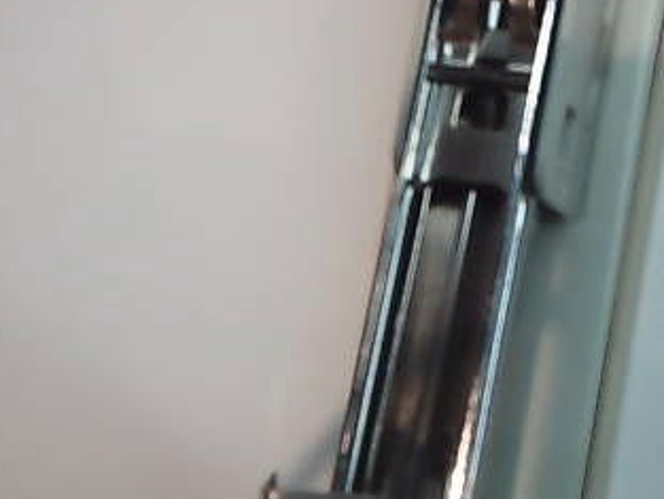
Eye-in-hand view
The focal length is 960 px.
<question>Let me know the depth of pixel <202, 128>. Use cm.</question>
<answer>Approx. 16.5 cm</answer>
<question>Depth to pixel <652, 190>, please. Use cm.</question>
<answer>Approx. 13.2 cm</answer>
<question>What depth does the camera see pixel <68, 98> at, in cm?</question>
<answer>Approx. 17.7 cm</answer>
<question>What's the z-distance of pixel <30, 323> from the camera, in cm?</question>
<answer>Approx. 17.6 cm</answer>
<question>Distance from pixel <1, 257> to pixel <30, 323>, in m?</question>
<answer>Approx. 0.014 m</answer>
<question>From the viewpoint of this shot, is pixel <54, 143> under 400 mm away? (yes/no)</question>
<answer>Yes</answer>
